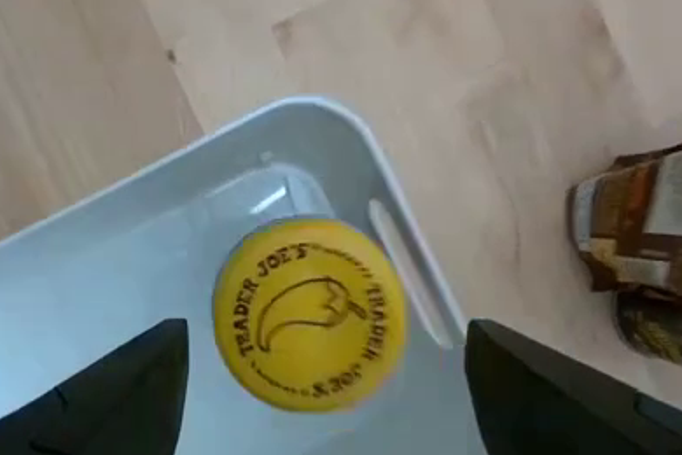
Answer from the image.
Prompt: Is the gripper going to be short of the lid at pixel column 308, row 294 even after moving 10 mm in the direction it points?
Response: Yes

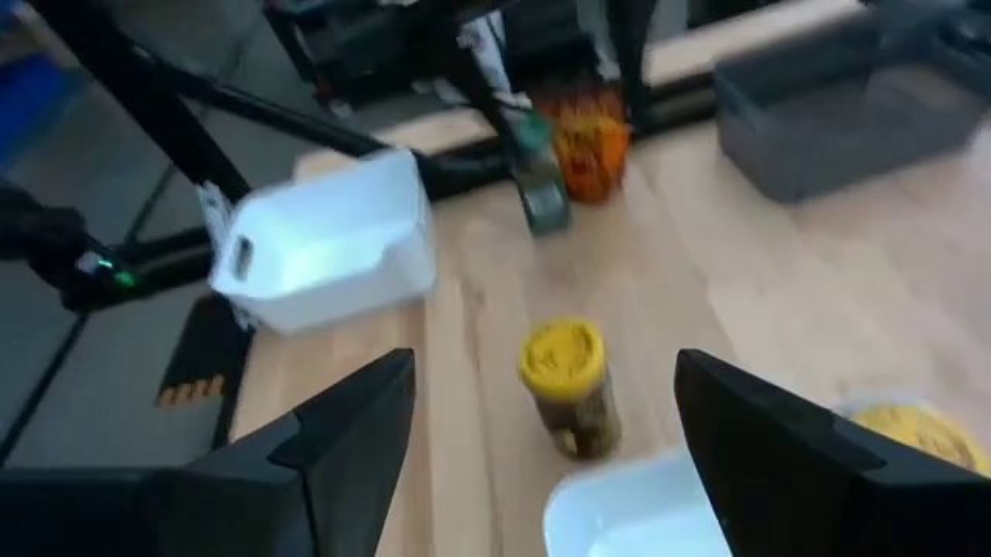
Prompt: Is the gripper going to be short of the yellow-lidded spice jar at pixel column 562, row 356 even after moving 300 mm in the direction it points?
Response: No

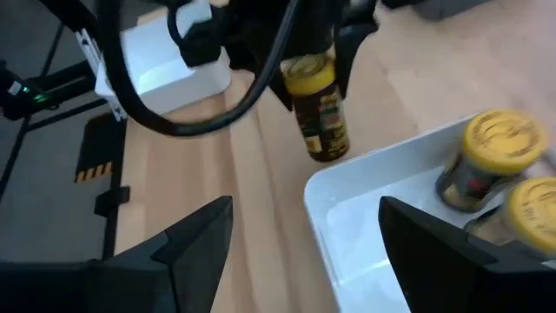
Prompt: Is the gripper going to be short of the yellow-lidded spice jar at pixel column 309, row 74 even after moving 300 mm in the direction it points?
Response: No

